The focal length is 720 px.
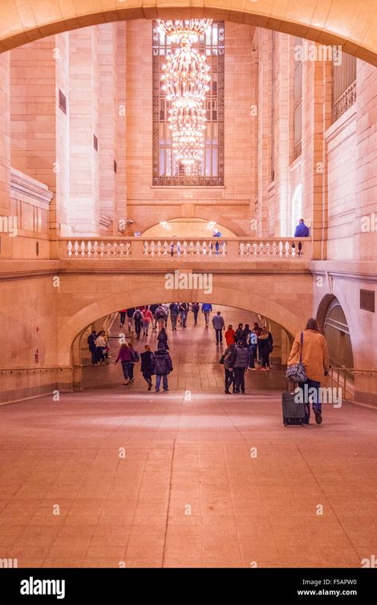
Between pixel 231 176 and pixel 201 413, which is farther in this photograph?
pixel 231 176

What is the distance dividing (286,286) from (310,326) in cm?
963

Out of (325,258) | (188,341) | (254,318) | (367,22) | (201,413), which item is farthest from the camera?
(254,318)

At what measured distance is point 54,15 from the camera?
282 inches

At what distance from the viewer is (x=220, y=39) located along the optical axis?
34219 millimetres

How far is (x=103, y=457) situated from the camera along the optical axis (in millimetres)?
6535

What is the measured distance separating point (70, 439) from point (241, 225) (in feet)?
92.5

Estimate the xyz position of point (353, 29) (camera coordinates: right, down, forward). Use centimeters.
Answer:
(161, -267, 707)

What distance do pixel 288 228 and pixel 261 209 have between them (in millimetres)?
5726

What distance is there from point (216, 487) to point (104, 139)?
2597 centimetres

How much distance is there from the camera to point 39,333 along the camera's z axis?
1695 cm

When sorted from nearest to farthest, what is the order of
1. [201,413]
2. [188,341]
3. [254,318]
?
1. [201,413]
2. [188,341]
3. [254,318]

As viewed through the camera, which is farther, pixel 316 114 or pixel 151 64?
pixel 151 64

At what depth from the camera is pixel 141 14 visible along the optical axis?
7.30 meters

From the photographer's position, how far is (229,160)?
114ft

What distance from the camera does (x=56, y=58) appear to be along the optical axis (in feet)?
59.7

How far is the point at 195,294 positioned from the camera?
1836 centimetres

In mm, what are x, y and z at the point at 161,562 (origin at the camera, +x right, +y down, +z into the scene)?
(-155, 1506, 4188)

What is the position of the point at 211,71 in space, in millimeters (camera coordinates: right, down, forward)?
(1084, -10970, 34312)

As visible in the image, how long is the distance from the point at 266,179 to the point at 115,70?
27.0 ft

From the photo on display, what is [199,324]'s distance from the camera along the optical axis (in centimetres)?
2959

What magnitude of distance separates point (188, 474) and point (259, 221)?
2579cm

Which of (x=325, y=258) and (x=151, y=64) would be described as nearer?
(x=325, y=258)
